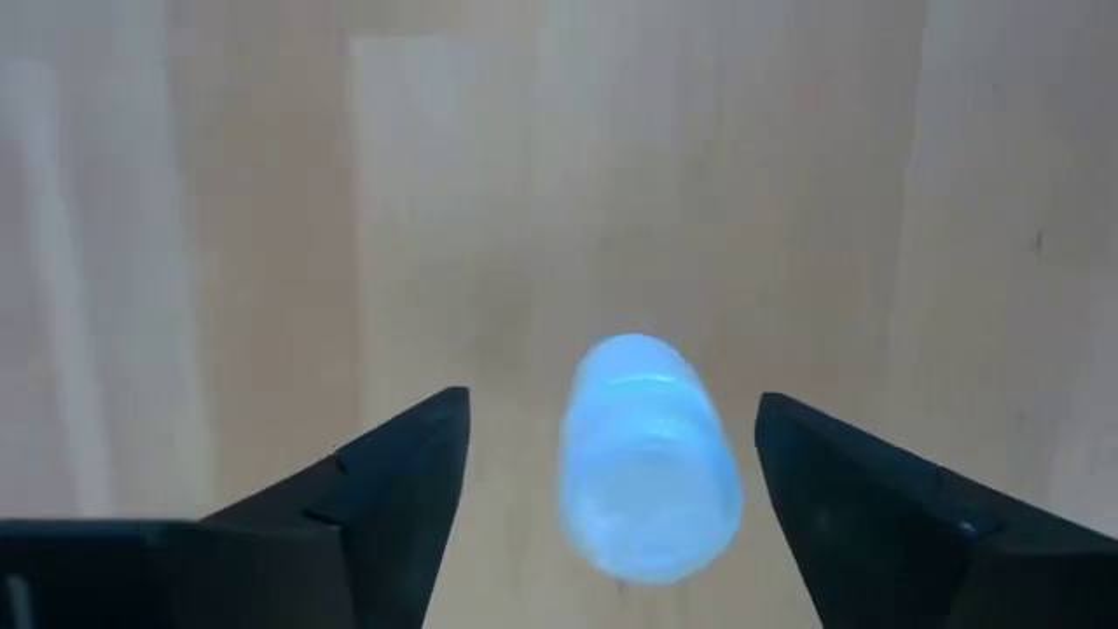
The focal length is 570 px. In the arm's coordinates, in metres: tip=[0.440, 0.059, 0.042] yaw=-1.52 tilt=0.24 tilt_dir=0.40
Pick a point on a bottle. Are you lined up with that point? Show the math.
Bottle: at (647, 458)
Spot straight below the gripper: (616, 418)
Offset right in the image ≈ 0.005 m
Offset up in the image ≈ -0.001 m
Image right, in the arm's axes = (cos(yaw), sin(yaw)) = (cos(-1.52), sin(-1.52)) = (0.051, -0.999)
Image up, in the arm's axes = (-sin(yaw), cos(yaw)) = (0.999, 0.051)
Move = offset right × image right + offset up × image up = 0.005 × (0.051, -0.999) + (-0.001) × (0.999, 0.051) = (-0.001, -0.005) m
New position = tip + move = (0.440, 0.059) + (-0.001, -0.005) = (0.439, 0.054) m
Length of the move = √((-0.001)² + (-0.005)²) = 0.005 m
Lined up (within 0.02 m)? 0.005 < 0.02, so yes
